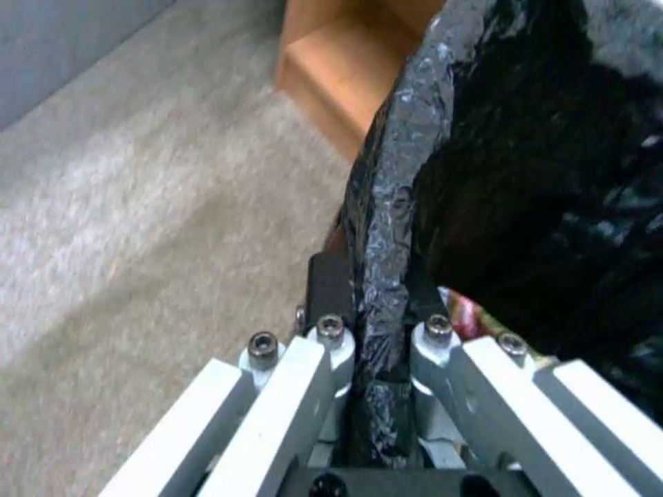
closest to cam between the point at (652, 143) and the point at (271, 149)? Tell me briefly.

Going with the point at (652, 143).

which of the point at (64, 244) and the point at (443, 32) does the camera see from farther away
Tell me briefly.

It would be the point at (64, 244).

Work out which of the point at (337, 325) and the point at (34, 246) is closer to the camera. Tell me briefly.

The point at (337, 325) is closer to the camera.

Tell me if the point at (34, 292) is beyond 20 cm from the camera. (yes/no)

yes

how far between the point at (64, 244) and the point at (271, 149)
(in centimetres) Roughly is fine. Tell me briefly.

Roughly 28 cm in a straight line.

